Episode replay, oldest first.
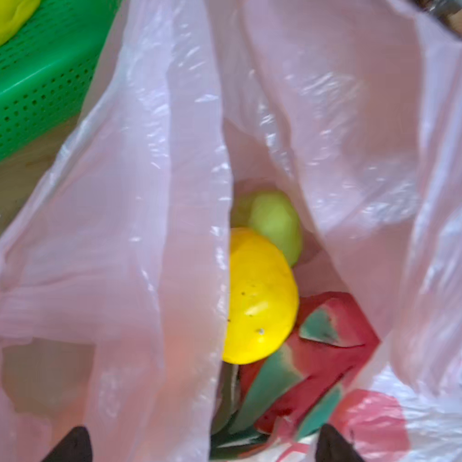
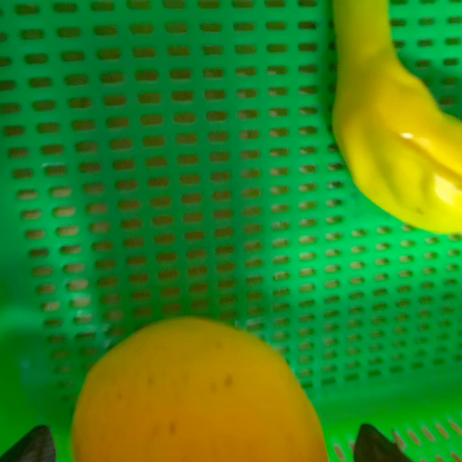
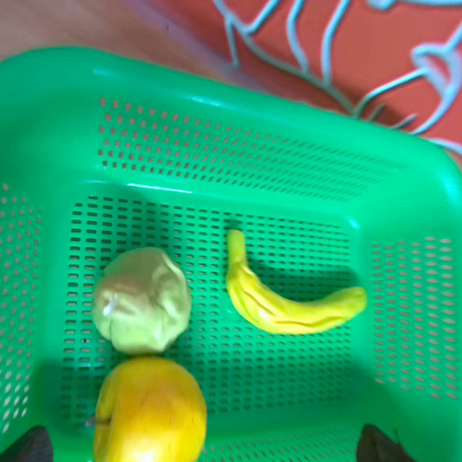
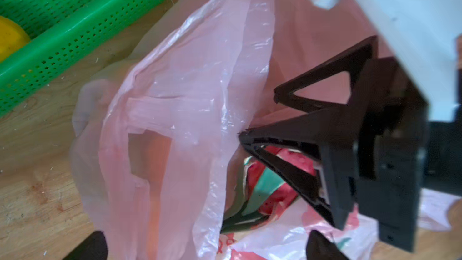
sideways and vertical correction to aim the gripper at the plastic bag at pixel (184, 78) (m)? Left: 0.011m; up: 0.051m
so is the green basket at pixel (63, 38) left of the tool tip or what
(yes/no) Yes
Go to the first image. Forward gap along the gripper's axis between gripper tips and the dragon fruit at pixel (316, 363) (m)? 0.086m
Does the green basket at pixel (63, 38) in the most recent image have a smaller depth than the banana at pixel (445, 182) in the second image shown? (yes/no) No
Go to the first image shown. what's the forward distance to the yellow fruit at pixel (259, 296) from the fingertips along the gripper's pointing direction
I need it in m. 0.083m
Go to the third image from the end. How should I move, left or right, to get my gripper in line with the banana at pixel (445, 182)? Right
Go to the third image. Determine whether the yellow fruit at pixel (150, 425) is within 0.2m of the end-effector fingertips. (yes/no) Yes
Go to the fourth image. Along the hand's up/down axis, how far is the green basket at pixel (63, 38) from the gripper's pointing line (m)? Up: 0.066m
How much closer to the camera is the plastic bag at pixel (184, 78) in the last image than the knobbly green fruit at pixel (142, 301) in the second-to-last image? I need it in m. 0.057m
